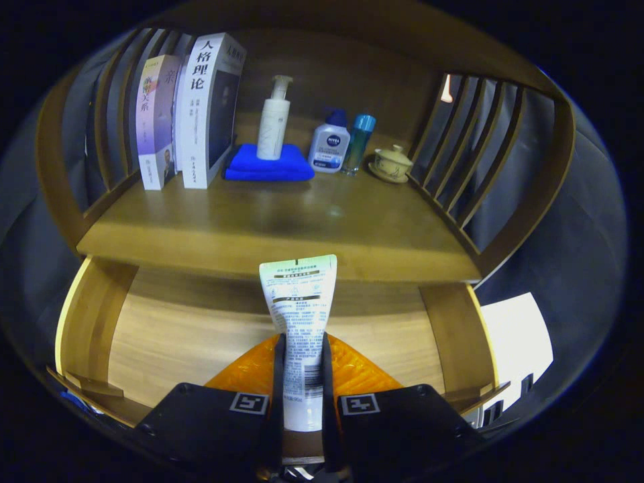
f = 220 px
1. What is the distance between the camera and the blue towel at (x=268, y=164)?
30.8 cm.
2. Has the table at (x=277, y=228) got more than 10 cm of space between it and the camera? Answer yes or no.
Yes.
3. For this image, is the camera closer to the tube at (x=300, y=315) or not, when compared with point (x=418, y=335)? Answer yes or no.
Yes.
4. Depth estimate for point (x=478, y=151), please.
25.4 cm.
